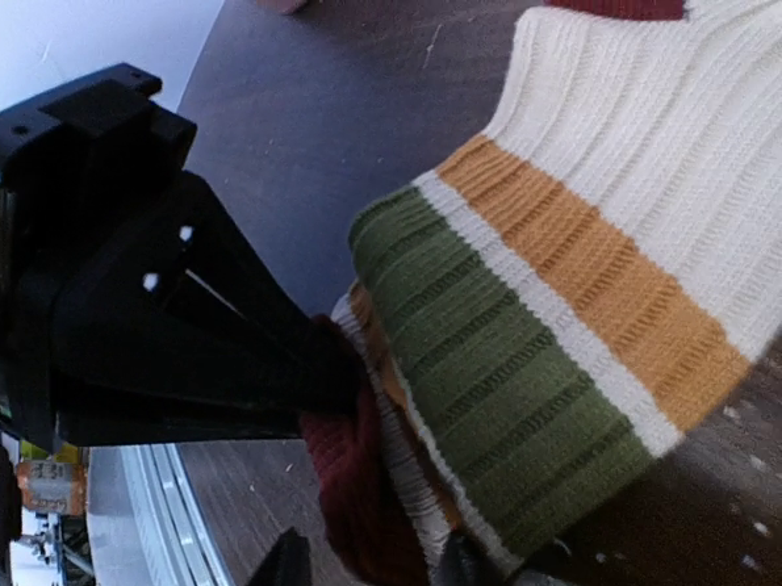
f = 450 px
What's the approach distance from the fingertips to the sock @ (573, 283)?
About 0.016 m, forward only.

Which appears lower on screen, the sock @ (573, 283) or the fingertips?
The fingertips are lower in the image.

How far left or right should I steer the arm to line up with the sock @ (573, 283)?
0.040 m to the right or so.

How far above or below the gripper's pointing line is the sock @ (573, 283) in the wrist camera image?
Go 0.059 m up.

